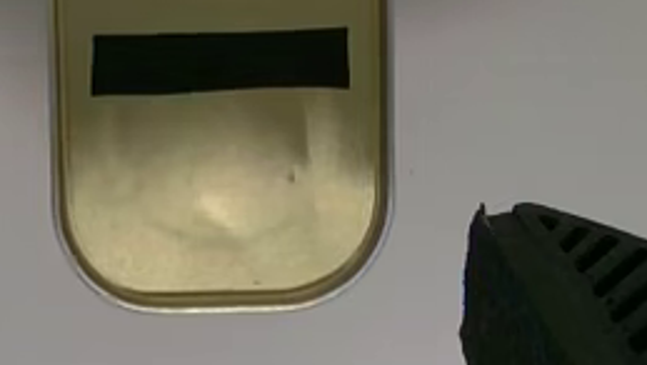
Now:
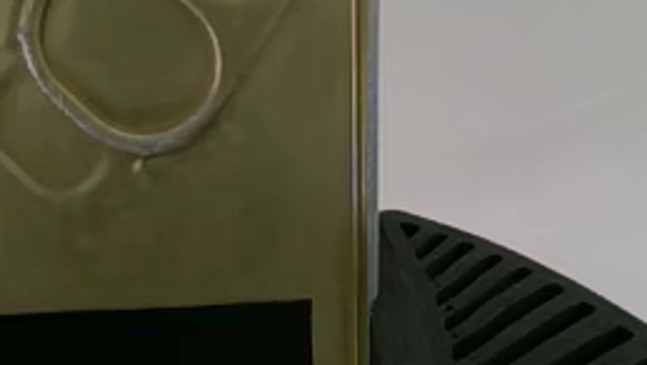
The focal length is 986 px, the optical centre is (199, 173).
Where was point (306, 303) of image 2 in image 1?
moved
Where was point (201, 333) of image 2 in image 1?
moved
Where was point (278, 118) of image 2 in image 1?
moved
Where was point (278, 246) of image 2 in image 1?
moved
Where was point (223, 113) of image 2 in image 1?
moved
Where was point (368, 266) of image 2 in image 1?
on the gripper
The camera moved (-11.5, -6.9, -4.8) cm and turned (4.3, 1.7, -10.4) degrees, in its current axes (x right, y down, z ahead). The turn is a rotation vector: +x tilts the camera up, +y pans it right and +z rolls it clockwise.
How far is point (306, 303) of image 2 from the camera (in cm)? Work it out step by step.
Match in image 1: it moved, so can't triangulate
Depth: about 10.5 cm
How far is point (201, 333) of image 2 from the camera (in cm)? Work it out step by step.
Match in image 1: it moved, so can't triangulate
Depth: about 10.4 cm
